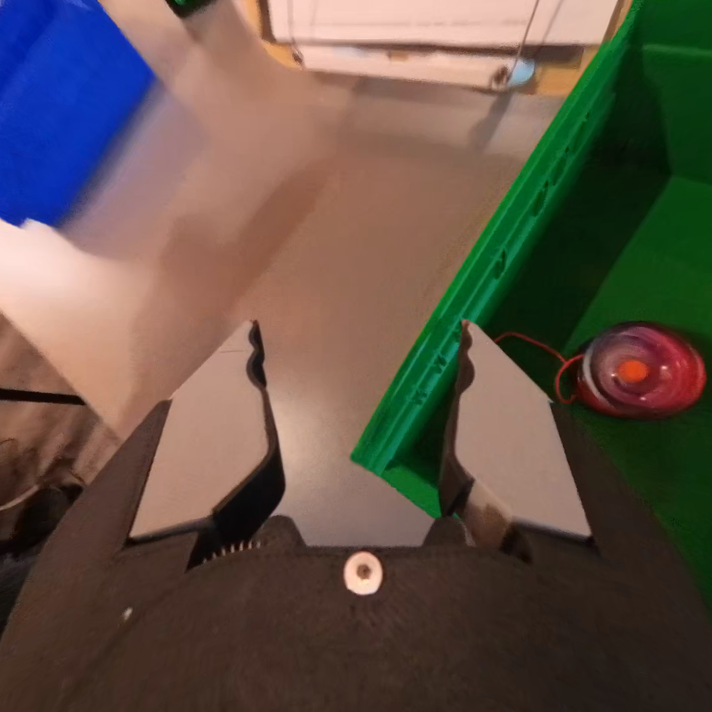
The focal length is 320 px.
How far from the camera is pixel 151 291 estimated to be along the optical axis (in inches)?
15.08

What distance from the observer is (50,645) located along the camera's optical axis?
0.05 m

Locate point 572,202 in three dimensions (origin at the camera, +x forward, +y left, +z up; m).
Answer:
(0.239, -0.163, 0.116)

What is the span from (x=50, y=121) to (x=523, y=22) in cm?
53.6

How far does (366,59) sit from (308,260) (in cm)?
17.3

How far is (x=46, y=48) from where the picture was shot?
1.215 feet

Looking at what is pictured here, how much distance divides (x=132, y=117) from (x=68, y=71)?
0.250ft

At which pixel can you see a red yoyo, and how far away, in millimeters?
[640, 370], 179 millimeters

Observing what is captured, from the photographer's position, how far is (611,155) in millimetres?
230

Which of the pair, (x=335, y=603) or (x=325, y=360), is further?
(x=325, y=360)

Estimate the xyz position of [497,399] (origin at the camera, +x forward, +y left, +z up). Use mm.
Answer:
(89, -39, -12)

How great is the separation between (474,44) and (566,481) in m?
0.31

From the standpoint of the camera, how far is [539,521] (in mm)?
61

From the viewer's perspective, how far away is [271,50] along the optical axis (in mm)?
327

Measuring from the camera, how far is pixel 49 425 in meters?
1.59

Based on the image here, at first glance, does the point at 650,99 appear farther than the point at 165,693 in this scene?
Yes

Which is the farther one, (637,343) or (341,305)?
(341,305)

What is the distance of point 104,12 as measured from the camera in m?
0.39

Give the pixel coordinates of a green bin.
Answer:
(498,298)
